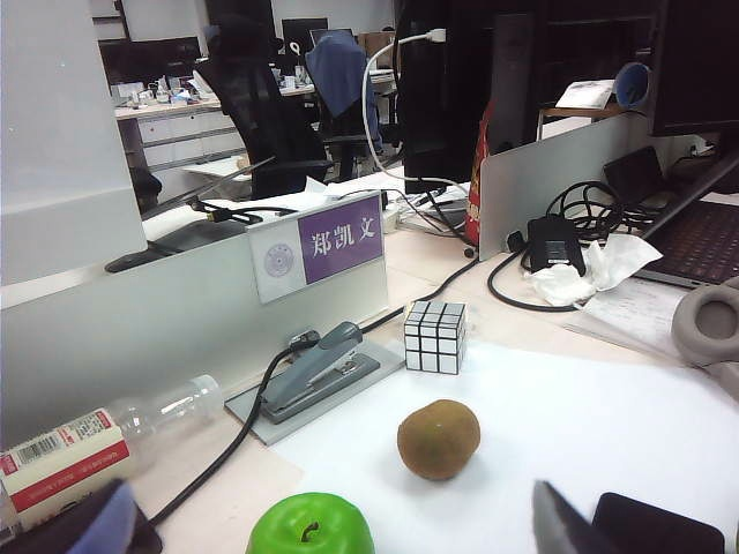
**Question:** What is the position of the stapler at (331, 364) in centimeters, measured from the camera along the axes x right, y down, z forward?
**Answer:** (-4.9, 8.8, 53.5)

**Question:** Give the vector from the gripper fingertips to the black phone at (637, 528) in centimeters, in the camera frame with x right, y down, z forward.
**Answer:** (18.8, 13.5, 26.8)

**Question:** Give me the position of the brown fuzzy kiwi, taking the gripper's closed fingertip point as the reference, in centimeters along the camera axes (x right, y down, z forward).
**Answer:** (5.7, 8.5, 31.3)

